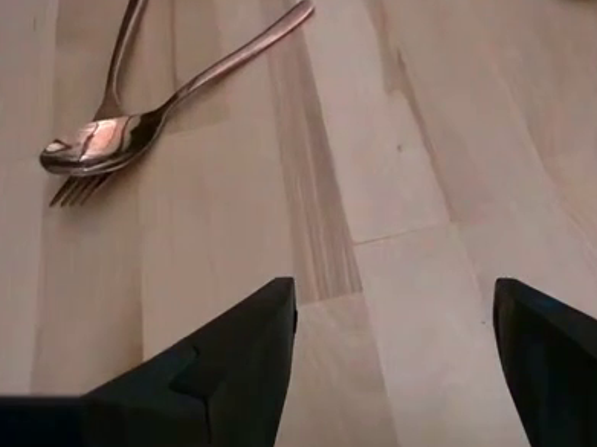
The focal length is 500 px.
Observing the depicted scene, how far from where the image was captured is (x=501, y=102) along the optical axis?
23.0 cm

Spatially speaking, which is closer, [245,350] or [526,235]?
[245,350]

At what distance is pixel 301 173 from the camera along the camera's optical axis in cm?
23.2

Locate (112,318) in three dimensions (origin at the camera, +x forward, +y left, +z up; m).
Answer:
(0.218, 0.077, -0.040)

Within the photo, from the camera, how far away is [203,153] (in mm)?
245

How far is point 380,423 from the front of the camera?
0.18 metres

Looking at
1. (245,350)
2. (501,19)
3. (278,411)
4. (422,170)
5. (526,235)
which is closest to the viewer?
(245,350)

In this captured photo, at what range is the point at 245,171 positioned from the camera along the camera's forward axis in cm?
23.7

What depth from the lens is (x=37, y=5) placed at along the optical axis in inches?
12.04

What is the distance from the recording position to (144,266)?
22.5cm

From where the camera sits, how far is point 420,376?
0.19 metres

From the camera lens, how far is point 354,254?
21.2 centimetres

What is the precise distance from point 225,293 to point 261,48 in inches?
5.31

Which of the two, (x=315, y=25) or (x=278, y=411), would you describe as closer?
(x=278, y=411)

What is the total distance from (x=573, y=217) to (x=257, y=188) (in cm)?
14.1

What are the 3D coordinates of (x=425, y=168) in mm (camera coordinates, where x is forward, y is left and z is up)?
(222, -58, 25)

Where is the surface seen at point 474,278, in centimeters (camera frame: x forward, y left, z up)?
(19.9, -7.3, -2.3)

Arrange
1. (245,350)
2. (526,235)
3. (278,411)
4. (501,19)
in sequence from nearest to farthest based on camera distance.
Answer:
(245,350) < (278,411) < (526,235) < (501,19)

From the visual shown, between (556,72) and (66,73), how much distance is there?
25.8 centimetres

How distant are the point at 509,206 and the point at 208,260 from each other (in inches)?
5.26

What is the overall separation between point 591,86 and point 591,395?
21.0 centimetres
